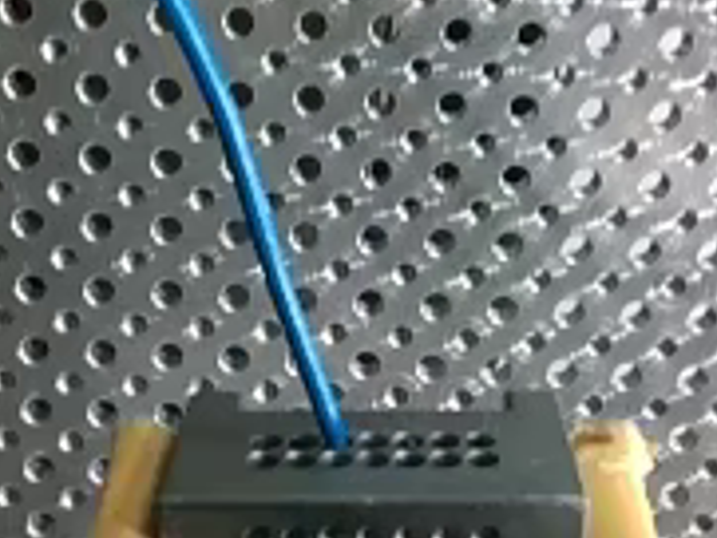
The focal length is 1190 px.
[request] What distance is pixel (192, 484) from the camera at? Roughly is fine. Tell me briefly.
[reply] Around 4 inches.
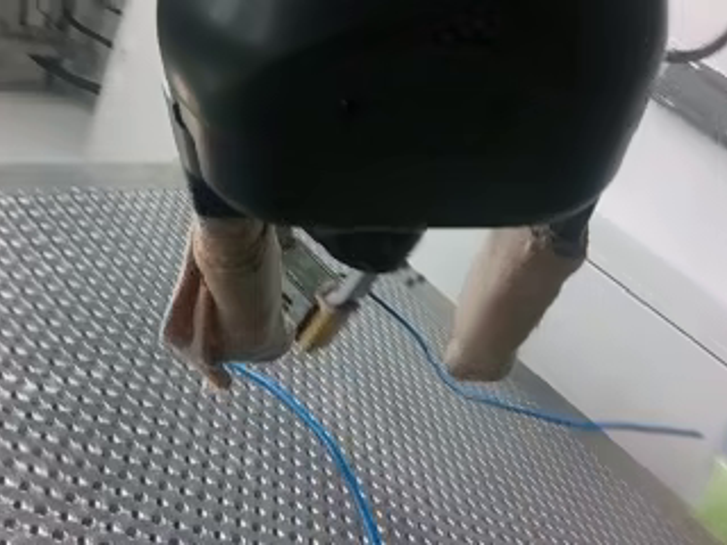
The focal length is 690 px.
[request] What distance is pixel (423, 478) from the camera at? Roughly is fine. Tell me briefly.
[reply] Around 24 inches.
